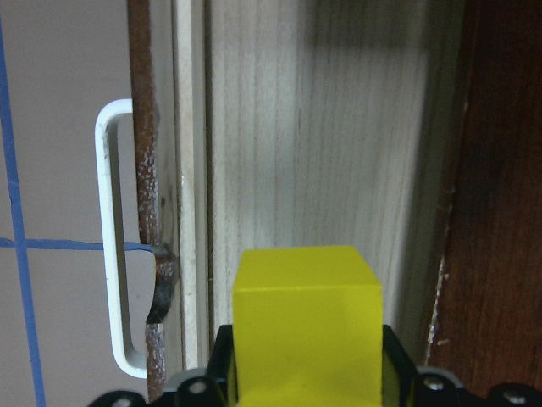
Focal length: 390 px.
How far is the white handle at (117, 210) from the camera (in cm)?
23.0
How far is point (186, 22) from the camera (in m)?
0.186
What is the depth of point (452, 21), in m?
0.221
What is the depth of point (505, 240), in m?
0.164
